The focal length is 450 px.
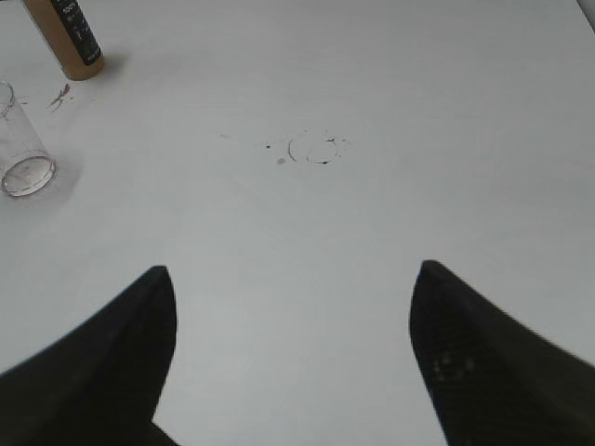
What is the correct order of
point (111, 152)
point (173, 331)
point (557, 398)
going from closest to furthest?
1. point (557, 398)
2. point (173, 331)
3. point (111, 152)

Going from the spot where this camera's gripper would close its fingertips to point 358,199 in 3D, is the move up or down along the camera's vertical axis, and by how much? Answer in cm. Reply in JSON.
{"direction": "up", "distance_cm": 3.2}

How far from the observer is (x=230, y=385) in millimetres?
322

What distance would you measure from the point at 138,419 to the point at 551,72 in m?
0.504

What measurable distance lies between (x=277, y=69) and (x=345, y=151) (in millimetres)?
148

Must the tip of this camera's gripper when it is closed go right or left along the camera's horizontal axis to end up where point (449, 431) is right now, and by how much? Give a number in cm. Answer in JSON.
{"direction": "right", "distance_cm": 3.4}

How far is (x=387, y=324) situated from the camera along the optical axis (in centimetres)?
33.5

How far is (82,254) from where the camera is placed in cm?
39.8

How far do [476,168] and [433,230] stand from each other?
78 mm

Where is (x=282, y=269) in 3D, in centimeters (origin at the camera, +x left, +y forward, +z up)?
(1.4, 36.9, -5.2)

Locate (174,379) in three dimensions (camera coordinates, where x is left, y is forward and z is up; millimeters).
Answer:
(89, 328, -124)

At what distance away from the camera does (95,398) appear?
0.073 metres

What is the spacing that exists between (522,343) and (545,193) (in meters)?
0.348

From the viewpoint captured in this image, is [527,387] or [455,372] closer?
[527,387]

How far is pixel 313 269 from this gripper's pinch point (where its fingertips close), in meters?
0.247

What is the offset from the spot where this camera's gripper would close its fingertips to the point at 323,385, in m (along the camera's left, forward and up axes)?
(-0.018, 0.194, -0.098)

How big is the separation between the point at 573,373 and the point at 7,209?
0.484 metres

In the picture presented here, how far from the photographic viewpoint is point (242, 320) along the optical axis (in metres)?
0.348

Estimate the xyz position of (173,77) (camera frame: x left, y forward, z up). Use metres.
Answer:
(0.145, 0.526, 0.148)

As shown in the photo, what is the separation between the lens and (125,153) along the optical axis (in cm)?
46.3

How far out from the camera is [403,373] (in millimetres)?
314

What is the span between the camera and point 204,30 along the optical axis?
1.881 feet

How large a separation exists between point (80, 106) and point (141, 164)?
12.9 centimetres

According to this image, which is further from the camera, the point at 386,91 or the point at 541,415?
the point at 386,91

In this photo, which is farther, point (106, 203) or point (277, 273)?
point (106, 203)

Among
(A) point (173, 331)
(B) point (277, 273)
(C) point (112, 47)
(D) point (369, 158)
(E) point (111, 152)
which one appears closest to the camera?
(A) point (173, 331)

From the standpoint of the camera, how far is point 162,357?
10.9 centimetres
